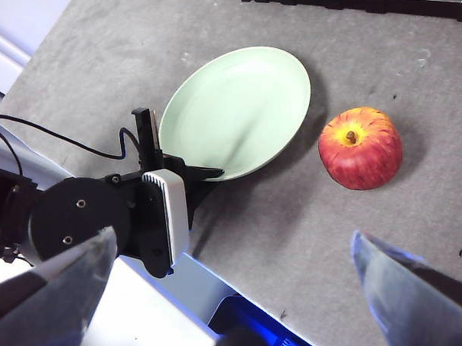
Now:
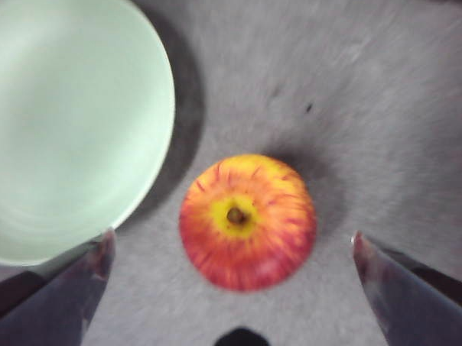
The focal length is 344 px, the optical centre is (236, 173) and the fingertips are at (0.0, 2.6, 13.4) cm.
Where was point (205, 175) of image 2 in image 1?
[332, 120]
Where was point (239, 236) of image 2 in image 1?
[354, 144]
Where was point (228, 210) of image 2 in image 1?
[347, 132]
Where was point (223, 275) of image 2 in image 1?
[346, 163]
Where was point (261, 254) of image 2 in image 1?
[367, 148]
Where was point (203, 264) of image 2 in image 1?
[334, 160]
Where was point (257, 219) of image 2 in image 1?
[364, 134]
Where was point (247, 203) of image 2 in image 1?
[357, 127]
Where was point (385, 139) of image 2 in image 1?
[447, 106]
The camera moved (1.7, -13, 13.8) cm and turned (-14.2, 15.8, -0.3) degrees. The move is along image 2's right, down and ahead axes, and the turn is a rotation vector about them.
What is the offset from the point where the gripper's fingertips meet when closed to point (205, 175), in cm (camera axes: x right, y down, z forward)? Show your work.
Match in image 1: (332, 120)
Lens distortion: small
Corrected for the turn = (332, 120) rotated by (14.2, -15.8, 0.3) degrees = (238, 31)
Disparity in y = 31 - 175 = -144 px
Pixels from centre = 31 - 173 = -142 px
Depth = (focal length * move down - pixels from centre * move ahead) / disparity = (344 * (-13) - (-142) * 13.8) / (-144) = (-4472 - (-1959.6)) / (-144) = -2512.4 / (-144) = 17.4 cm
Right of the camera = (x - centre x) * depth / focal length = (205 - 236) * 17.4 / 344 = -1.6 cm
Down from the camera = (y - centre y) * depth / focal length = (175 - 173) * 17.4 / 344 = 0.1 cm
From the fingertips = (right, down, depth) - fingertips = (-1.6, 0.1, 17.4) - (0.0, 2.6, 13.4) = (-1.6, -2.5, 4.0) cm
Between the fingers? no
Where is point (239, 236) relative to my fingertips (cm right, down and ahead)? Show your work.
Match in image 1: (354, 144)
Lens distortion: small
Corrected for the turn = (354, 144) rotated by (14.2, -15.8, 0.3) degrees = (258, 58)
Disparity in y = 58 - 236 = -178 px
Pixels from centre = 58 - 173 = -115 px
Depth = (focal length * move down - pixels from centre * move ahead) / disparity = (344 * (-13) - (-115) * 13.8) / (-178) = (-4472 - (-1587)) / (-178) = -2885 / (-178) = 16.2 cm
Right of the camera = (x - centre x) * depth / focal length = (239 - 236) * 16.2 / 344 = 0.1 cm
Down from the camera = (y - centre y) * depth / focal length = (236 - 173) * 16.2 / 344 = 3.0 cm
From the fingertips = (right, down, depth) - fingertips = (0.1, 3.0, 16.2) - (0.0, 2.6, 13.4) = (0.1, 0.4, 2.8) cm
Between the fingers? no
